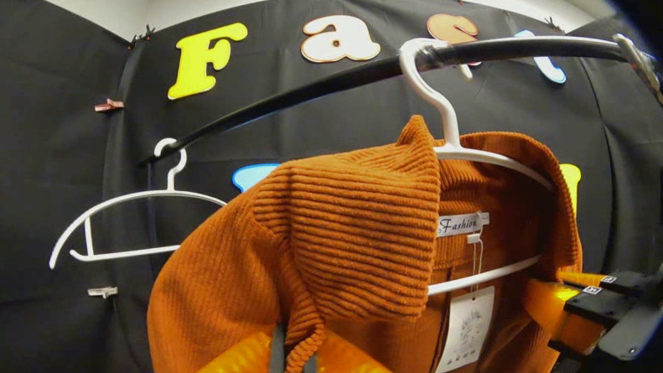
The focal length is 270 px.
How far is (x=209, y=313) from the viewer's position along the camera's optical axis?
0.106m

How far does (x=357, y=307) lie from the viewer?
0.090 meters

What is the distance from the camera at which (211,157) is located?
27.75 inches

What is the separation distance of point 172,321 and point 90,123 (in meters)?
0.963

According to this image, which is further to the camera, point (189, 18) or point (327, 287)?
point (189, 18)

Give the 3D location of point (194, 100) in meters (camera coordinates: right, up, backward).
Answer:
(-0.422, 0.322, -0.732)

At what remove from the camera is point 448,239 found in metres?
0.176

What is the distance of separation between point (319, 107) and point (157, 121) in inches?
21.35

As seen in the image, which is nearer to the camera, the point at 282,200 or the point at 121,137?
the point at 282,200

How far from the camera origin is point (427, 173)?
0.098 meters

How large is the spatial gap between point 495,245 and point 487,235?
14 millimetres

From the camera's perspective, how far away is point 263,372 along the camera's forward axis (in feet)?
0.244

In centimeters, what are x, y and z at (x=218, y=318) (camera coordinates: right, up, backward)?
(-5.3, -7.3, -10.6)

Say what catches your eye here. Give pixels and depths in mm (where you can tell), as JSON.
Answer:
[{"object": "orange ribbed garment", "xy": [359, 230], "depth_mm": 96}, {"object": "paper tag", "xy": [464, 329]}, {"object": "black rail", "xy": [343, 75], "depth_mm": 188}, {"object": "empty white hanger", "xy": [121, 199]}]

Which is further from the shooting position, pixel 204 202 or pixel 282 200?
pixel 204 202

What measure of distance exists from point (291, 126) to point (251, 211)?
0.625 metres

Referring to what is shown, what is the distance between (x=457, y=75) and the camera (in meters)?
0.642

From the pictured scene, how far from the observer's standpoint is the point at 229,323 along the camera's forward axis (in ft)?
0.348
